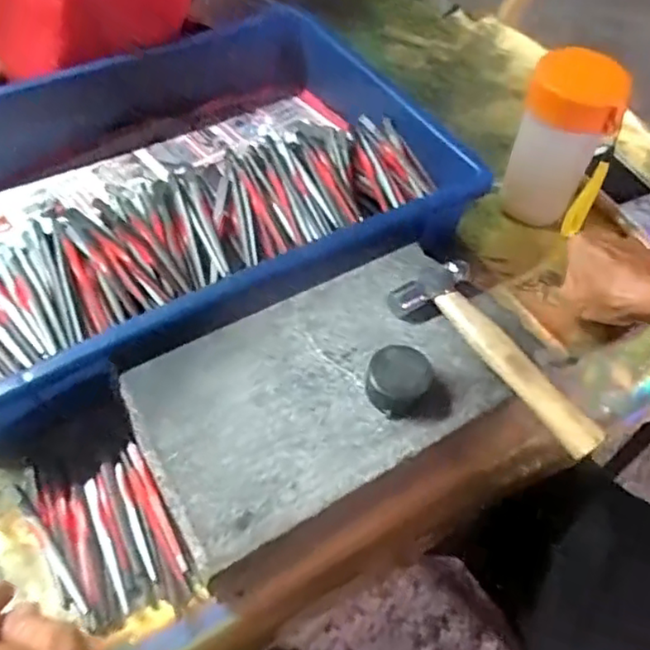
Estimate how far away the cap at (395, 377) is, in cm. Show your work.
Edge pixels: (399, 344), (399, 418)
Actual size parallel to the image plane ~ 4.4 cm
Size in the image = 418 - 344 = 74 px
Focal length ~ 640 px
Depth = focal length * actual size / size in the image = 640 * 4.4 / 74 = 38.1 cm
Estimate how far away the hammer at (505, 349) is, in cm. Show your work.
Edge pixels: (407, 281), (604, 438)
Actual size parallel to the image plane ~ 15.7 cm
Size in the image = sqrt((604 - 407)**2 + (438 - 281)**2) = 252 px
Depth = focal length * actual size / size in the image = 640 * 15.7 / 252 = 39.9 cm
